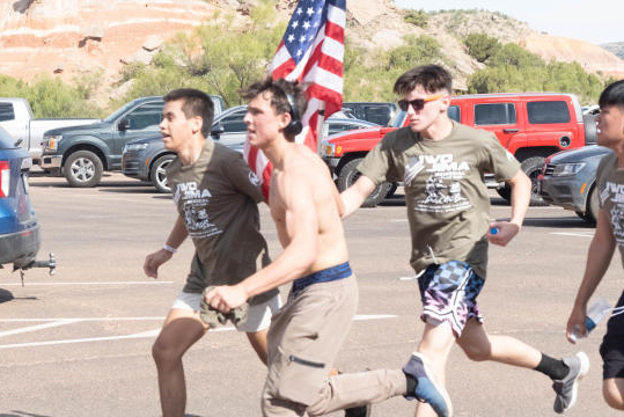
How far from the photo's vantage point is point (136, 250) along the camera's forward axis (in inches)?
571

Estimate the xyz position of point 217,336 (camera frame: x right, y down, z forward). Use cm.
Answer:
(-71, 96, 886)

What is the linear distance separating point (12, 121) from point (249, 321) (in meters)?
24.9

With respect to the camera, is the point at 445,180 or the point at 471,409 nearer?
the point at 445,180

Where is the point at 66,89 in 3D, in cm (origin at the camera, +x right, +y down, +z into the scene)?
(-1208, -584, 5780)

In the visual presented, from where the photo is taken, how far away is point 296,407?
4.57 meters

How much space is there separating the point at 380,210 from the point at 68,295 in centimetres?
1117

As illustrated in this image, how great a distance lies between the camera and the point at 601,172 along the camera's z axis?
16.8ft

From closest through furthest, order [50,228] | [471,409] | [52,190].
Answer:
[471,409] < [50,228] < [52,190]

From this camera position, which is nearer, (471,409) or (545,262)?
(471,409)

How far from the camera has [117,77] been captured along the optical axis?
64.5 metres

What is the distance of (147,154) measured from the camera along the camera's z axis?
24837mm

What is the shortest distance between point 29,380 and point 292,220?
11.2 ft

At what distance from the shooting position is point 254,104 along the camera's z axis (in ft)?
15.6

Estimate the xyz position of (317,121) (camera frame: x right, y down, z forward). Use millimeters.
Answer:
(31, -472, 6391)

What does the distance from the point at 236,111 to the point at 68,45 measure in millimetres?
42003

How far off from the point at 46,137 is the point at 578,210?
15.1m

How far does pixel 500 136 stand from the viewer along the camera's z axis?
22.7 m

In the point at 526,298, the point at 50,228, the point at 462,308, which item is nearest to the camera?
the point at 462,308

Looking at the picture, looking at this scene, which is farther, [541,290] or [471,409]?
[541,290]

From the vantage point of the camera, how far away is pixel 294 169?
463 centimetres

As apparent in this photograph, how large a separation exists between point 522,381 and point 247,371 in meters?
1.74

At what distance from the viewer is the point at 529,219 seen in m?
19.6
